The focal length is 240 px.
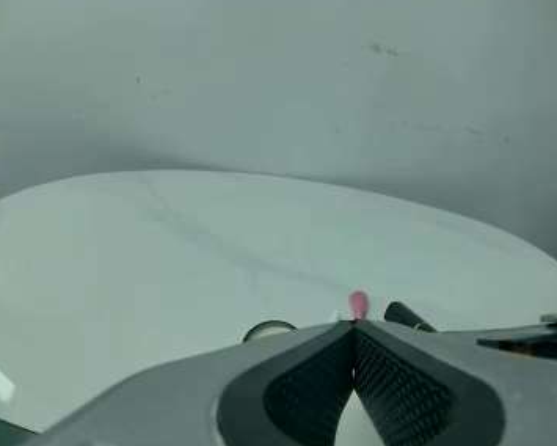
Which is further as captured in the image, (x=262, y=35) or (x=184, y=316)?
(x=262, y=35)

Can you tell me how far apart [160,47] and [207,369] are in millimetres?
672

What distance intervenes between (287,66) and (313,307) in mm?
475

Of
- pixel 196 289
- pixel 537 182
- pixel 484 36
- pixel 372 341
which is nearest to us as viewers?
pixel 372 341

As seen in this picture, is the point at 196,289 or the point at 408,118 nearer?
the point at 196,289

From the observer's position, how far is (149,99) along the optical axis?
1.818 feet

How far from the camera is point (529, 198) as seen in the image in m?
0.443

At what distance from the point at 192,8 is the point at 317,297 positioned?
639mm

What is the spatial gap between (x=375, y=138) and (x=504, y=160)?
0.376 metres

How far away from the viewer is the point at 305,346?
8.8cm

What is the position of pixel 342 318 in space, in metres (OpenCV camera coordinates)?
(0.059, 0.095, 0.222)

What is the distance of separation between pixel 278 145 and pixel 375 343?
512 mm

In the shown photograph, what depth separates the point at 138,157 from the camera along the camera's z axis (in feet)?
2.071

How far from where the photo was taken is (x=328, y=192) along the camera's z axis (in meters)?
0.500

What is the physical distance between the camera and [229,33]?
0.449m

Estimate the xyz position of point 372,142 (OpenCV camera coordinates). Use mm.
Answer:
(208, -187, 491)

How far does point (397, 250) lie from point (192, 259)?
278 millimetres

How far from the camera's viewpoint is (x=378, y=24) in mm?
372

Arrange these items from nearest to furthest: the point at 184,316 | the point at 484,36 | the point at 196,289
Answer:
the point at 184,316
the point at 196,289
the point at 484,36

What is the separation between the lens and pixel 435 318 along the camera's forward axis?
205 millimetres

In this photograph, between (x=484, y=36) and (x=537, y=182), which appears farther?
(x=537, y=182)

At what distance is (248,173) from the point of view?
588mm

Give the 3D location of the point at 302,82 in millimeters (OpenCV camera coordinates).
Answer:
(36, -303, 467)
